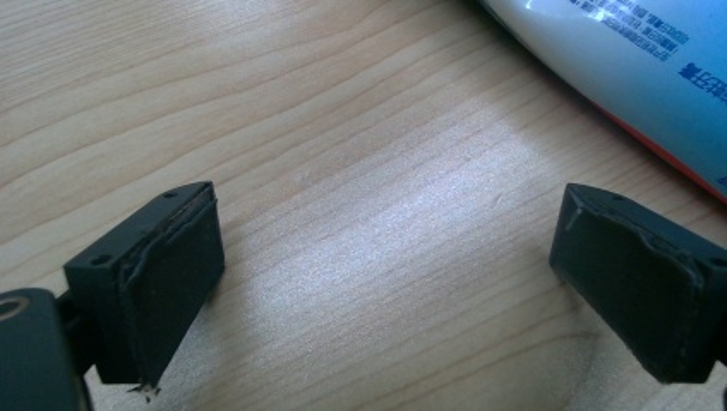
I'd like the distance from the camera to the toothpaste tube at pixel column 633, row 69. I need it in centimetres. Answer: about 10.2 cm
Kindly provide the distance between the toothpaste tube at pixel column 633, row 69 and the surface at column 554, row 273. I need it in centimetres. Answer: about 6.0 cm
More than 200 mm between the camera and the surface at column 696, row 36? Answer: no
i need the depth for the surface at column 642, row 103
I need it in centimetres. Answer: about 10.4 cm
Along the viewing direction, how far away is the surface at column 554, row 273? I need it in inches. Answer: about 4.1 in
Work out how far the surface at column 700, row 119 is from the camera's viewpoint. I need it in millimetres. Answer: about 97 mm
